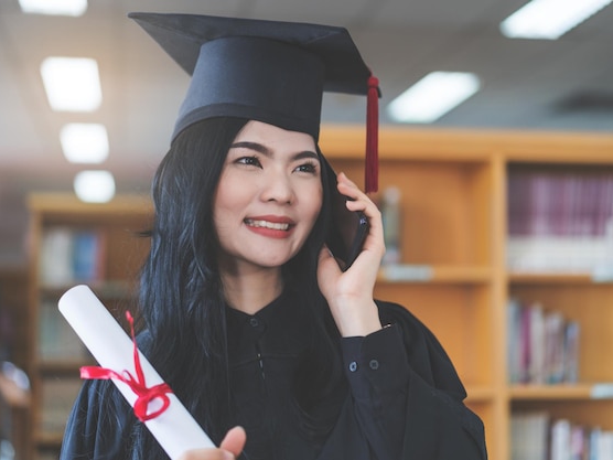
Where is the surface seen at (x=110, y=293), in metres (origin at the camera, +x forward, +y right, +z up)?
(5.08, -1.13, -0.37)

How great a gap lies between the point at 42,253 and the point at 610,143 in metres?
3.19

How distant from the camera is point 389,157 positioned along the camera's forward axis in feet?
10.8

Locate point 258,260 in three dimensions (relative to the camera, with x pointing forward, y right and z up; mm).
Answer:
(1362, -74, -48)

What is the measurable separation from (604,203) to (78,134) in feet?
19.0

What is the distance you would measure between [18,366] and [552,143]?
7771mm

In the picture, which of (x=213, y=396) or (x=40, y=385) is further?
(x=40, y=385)

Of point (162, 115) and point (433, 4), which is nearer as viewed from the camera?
point (433, 4)

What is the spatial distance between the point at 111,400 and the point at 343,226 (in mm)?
469

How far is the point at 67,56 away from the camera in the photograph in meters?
5.61

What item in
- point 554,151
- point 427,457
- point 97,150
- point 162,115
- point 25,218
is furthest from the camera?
point 25,218

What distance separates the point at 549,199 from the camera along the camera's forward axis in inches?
135

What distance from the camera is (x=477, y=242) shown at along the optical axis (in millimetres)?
3389

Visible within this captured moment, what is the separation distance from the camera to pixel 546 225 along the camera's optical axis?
3.42m

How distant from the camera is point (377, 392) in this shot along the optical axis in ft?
4.31

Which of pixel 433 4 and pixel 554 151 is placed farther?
pixel 433 4

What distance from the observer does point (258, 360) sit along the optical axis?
144 cm

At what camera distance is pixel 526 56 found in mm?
5661

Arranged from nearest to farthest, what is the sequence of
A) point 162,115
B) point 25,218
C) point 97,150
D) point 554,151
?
point 554,151, point 162,115, point 97,150, point 25,218

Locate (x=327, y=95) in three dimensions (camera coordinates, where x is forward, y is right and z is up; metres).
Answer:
(6.74, 0.16, 1.03)

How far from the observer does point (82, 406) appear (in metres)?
1.40

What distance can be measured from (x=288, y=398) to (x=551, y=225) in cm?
226

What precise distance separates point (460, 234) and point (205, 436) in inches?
94.5
